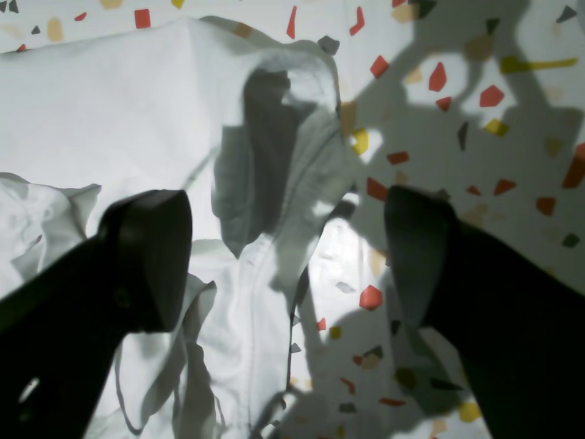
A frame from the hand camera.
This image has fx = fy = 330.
Query: At what distance from the camera does the point at <203, 341> appear? I need it in cm. No need to be exact. Reply in plain English.
Result: Roughly 21 cm from the viewpoint.
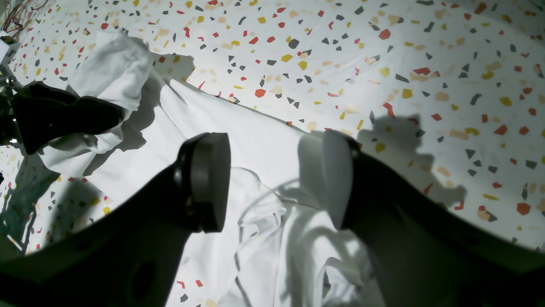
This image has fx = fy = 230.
Query: At what distance from the camera does the point at <152, 101> appear? I need it in cm. No need to be exact. Reply in plain English.
Result: Roughly 36 cm from the viewpoint.
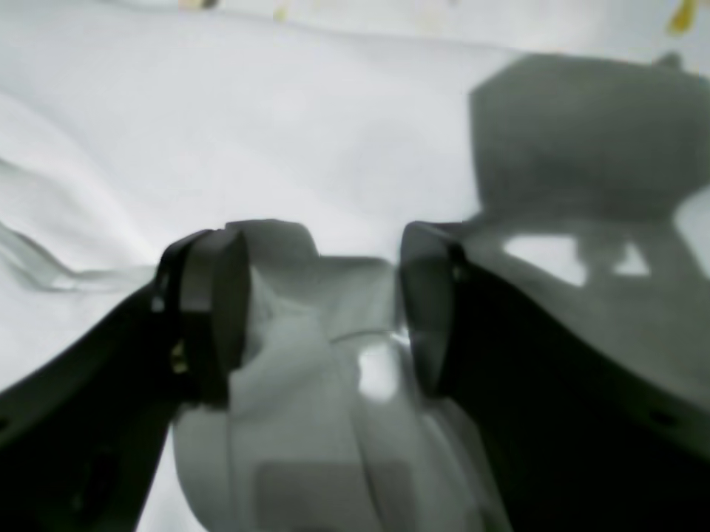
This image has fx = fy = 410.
Query: At what distance from the camera does the point at <201, 270> appear? I need it in cm. No need to be exact. Reply in plain English.
Result: Roughly 8 cm from the viewpoint.
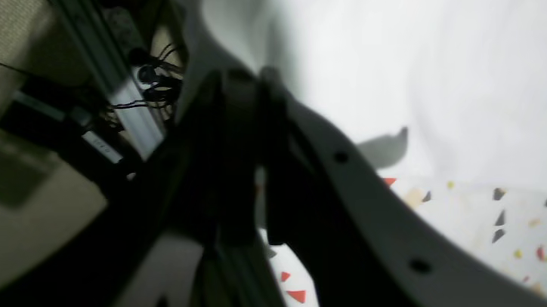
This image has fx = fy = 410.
Query: At what distance from the camera does the point at <361, 191> appear? I need it in cm. No need to be exact. Reply in plain English.
Result: Roughly 7 cm from the viewpoint.
